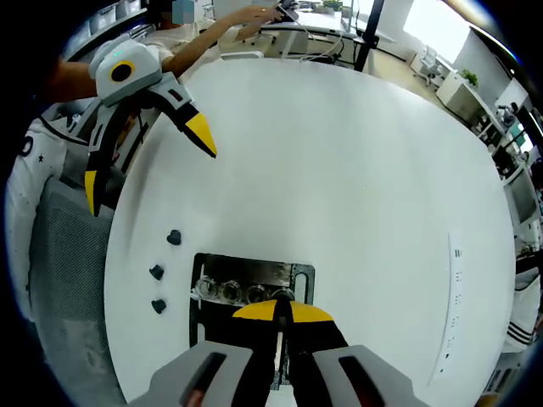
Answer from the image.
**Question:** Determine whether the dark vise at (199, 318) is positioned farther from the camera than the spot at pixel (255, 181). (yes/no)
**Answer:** no

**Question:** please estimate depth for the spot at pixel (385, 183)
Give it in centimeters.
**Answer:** 23.6 centimeters

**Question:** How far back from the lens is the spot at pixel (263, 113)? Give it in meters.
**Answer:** 0.272 meters

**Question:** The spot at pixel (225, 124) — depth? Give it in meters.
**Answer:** 0.263 meters

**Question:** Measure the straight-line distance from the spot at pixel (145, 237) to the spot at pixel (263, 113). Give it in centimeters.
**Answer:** 27.1 centimeters

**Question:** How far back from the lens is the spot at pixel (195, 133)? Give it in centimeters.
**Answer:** 15.2 centimeters

